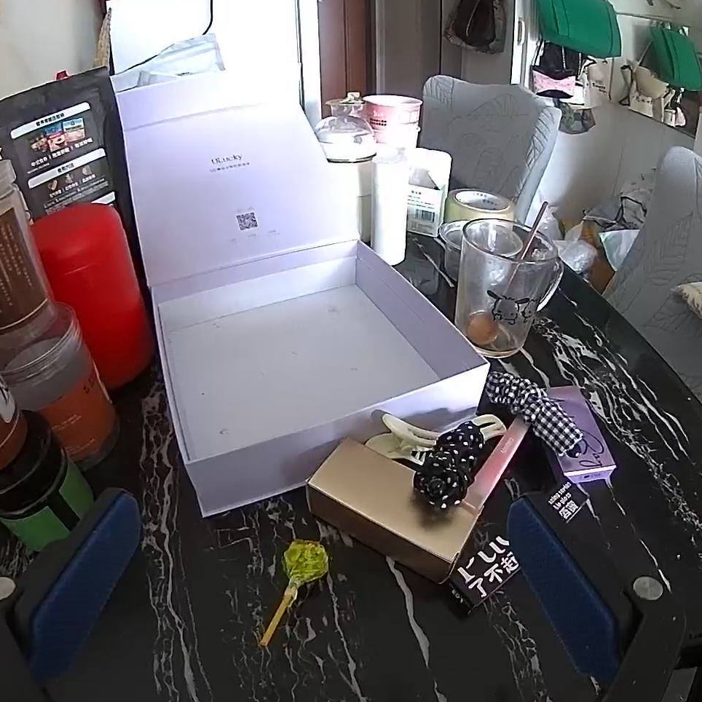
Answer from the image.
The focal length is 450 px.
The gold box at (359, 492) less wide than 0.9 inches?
no
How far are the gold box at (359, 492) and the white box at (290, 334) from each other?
It's about 8.1 inches.
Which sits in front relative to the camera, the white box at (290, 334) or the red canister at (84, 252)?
The red canister, it seems.
